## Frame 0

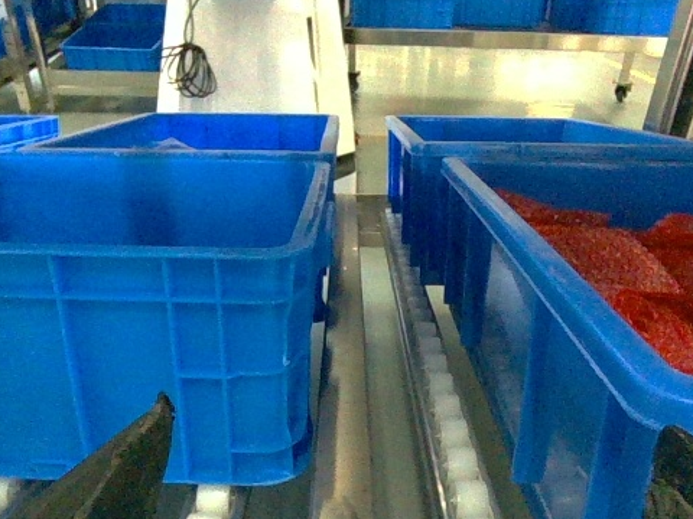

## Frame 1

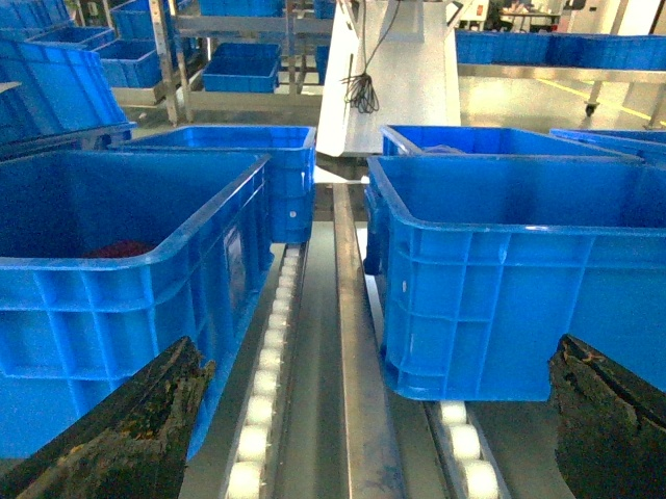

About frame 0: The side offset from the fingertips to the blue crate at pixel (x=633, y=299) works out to 20.6 centimeters right.
